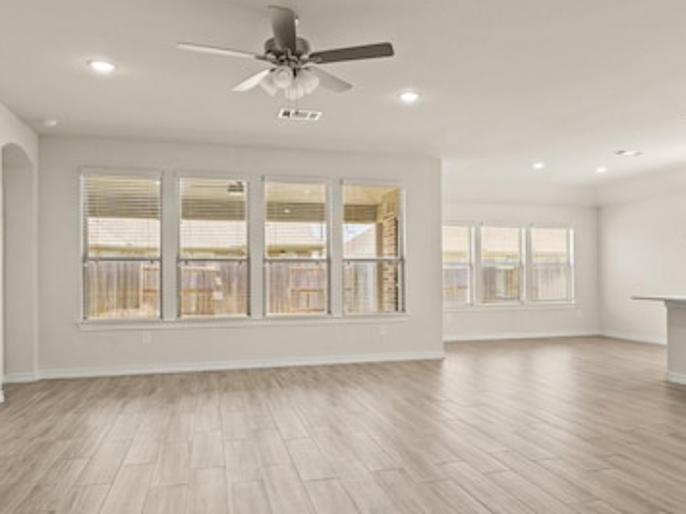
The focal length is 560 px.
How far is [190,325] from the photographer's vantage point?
7.03 metres

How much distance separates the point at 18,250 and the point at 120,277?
3.64 feet

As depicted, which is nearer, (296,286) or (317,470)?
(317,470)

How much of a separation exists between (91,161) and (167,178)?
874mm

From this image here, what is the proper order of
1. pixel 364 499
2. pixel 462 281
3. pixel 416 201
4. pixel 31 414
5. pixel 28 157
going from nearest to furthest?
pixel 364 499 → pixel 31 414 → pixel 28 157 → pixel 416 201 → pixel 462 281

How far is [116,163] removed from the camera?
695 centimetres

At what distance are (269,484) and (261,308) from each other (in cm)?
425

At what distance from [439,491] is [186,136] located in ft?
17.5

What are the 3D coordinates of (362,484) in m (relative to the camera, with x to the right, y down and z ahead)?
(0.11, 1.27, 3.07)

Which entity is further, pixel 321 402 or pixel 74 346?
pixel 74 346

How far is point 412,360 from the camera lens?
7.74m

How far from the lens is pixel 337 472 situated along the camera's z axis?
3269 millimetres

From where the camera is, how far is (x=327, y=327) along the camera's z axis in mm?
7519

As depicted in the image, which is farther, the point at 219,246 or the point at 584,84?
the point at 219,246

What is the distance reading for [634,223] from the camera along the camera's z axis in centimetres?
998

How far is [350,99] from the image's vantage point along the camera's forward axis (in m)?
5.41

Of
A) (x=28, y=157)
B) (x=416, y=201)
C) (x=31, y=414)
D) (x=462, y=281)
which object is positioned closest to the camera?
(x=31, y=414)

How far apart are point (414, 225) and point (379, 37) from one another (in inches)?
161

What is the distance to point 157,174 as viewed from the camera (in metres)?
7.05

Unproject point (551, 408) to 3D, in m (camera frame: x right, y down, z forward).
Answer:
(1.83, 1.33, 4.74)

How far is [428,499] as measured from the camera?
2833mm

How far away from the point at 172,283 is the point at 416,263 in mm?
3270

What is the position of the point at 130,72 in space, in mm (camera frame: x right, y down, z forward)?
(-1742, -1516, 4735)
